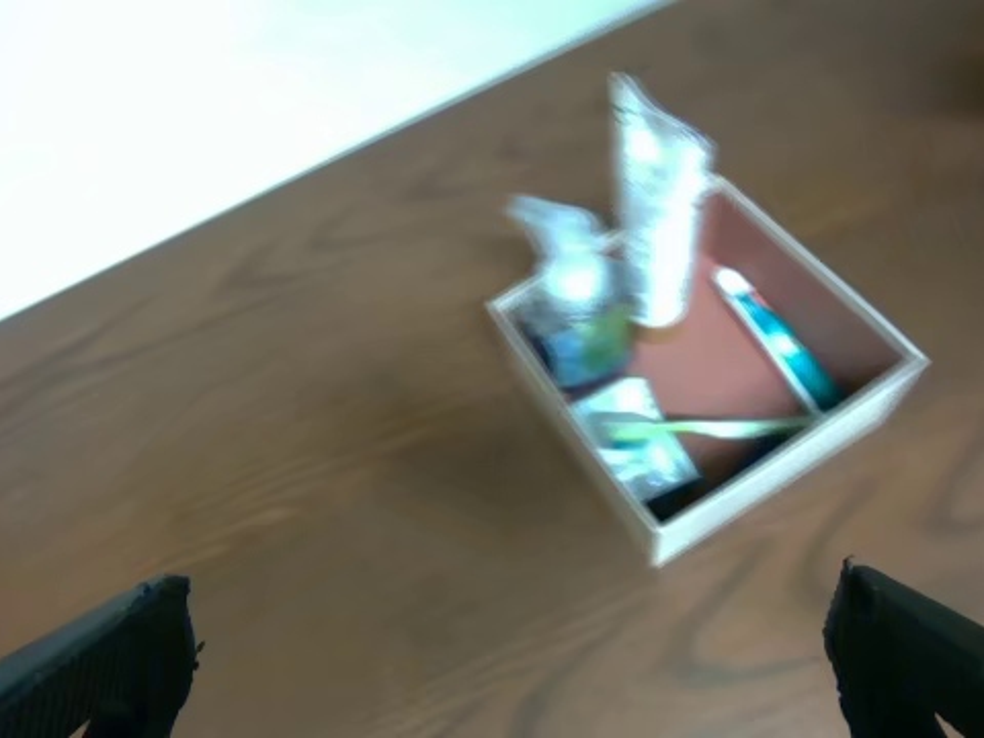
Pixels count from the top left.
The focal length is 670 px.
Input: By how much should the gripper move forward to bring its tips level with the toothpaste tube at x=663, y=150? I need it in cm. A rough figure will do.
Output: 32 centimetres or so.
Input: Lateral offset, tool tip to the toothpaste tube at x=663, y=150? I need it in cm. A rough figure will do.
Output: Around 9 centimetres to the right.
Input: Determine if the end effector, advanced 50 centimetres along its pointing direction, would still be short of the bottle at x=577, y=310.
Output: No
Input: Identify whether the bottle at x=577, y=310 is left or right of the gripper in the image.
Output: Confirmed: right.
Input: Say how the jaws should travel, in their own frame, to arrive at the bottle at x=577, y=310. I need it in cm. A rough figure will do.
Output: Shift 5 centimetres to the right, 8 centimetres down and 32 centimetres forward.
